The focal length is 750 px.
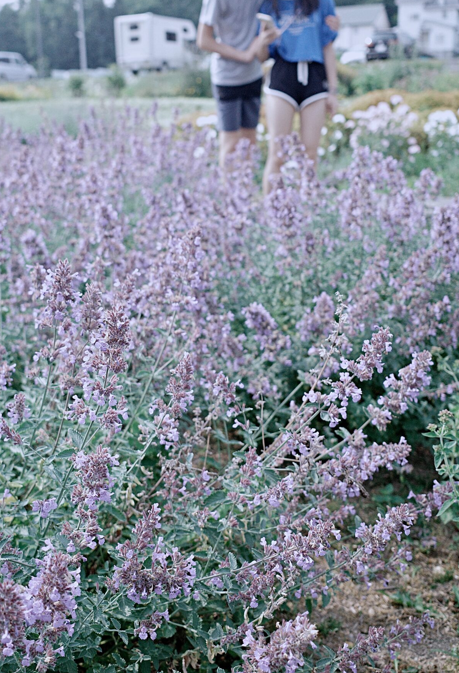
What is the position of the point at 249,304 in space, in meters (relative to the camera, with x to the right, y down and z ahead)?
(0.08, -0.12, 2.89)

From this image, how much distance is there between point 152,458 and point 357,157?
192 cm

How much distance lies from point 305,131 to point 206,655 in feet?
10.9

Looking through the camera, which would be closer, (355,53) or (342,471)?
(342,471)

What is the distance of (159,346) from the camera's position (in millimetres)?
2193

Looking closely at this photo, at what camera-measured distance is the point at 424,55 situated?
18.9 ft

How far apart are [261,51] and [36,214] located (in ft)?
5.69

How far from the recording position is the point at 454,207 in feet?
10.3

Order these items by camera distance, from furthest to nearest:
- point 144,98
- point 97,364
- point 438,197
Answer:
point 144,98 > point 438,197 > point 97,364

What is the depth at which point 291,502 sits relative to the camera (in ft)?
6.28

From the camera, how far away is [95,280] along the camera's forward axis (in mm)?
2045

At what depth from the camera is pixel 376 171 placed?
142 inches

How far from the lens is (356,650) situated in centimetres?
181

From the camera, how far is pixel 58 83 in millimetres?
5527

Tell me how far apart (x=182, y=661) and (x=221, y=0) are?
334 centimetres

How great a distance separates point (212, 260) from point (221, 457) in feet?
2.43

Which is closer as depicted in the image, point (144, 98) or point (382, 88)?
point (144, 98)

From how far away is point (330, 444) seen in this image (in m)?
2.79

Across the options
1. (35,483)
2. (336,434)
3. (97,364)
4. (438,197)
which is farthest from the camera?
(438,197)

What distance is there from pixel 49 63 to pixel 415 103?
3857 mm

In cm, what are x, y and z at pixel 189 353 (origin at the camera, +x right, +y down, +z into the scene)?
(-10, 4, 182)

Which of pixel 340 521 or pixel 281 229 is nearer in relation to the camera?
pixel 340 521

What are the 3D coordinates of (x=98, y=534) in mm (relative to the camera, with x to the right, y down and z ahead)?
(-273, 414, 1590)
